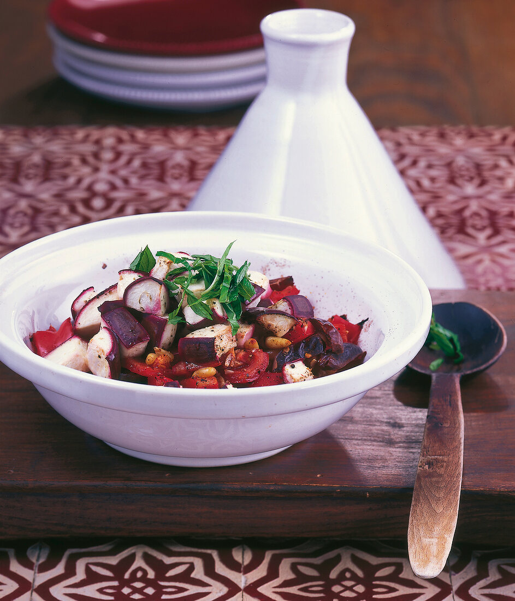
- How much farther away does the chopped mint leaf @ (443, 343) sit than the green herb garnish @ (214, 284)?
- The depth gap between the green herb garnish @ (214, 284) and the farther chopped mint leaf @ (443, 343) is 10.2 cm.
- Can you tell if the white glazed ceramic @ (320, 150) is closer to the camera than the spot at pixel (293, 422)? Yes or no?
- no
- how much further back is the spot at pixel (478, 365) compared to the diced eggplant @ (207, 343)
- Relative to the diced eggplant @ (207, 343), the spot at pixel (478, 365) is further back by 10.5 cm.
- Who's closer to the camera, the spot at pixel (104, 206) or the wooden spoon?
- Of the spot at pixel (104, 206) and the wooden spoon, the lower depth value goes to the wooden spoon.
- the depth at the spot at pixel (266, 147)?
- From where the picture was taken, the spot at pixel (266, 147) is about 85.2 cm away.
